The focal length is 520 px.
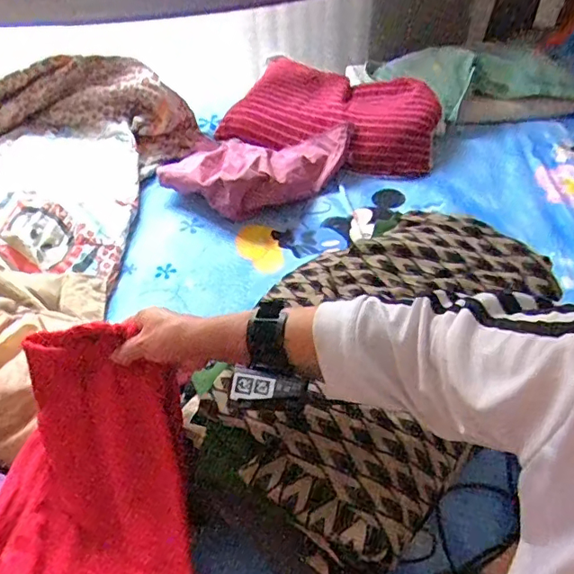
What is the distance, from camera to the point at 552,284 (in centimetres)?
65.7

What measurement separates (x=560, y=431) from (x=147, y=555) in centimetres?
43.0

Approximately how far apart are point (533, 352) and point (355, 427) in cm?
24.5

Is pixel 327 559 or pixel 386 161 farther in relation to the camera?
pixel 386 161

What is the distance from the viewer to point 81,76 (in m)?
1.120

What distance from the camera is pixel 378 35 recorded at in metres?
1.400

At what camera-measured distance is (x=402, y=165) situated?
110.2 centimetres

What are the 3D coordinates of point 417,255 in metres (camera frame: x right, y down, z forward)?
(0.169, -0.040, 0.678)

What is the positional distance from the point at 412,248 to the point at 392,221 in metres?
0.092

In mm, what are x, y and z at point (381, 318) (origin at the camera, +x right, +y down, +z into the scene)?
(78, 26, 429)

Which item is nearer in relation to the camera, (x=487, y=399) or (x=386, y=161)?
(x=487, y=399)

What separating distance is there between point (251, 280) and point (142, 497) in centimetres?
41.8

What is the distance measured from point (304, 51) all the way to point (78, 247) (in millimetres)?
950

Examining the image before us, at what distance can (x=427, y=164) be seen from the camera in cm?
109.8

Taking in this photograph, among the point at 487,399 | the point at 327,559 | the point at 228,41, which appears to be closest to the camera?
the point at 487,399

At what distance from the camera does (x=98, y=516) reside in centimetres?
53.2

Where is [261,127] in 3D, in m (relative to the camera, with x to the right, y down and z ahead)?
(-0.055, -0.340, 1.113)

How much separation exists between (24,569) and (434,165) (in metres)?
0.971

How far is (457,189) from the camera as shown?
41.12 inches

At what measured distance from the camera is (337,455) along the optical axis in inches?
19.32

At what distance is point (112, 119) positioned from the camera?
3.594ft

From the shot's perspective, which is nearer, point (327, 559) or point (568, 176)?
point (327, 559)

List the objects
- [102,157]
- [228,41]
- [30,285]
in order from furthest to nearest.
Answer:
[228,41], [102,157], [30,285]
